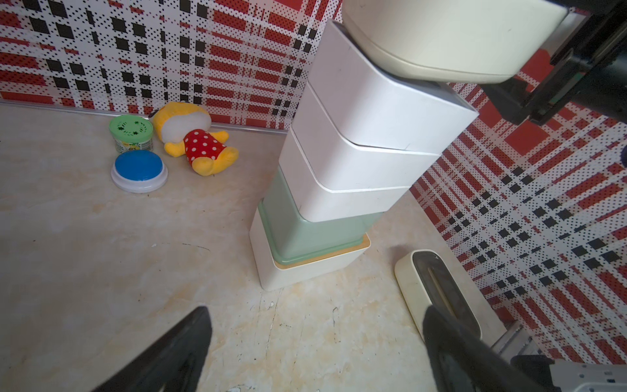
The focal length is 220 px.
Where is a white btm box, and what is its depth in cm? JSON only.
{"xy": [386, 110], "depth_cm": 19.5}
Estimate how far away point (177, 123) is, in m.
0.469
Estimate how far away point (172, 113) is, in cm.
47.0
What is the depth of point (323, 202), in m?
0.264
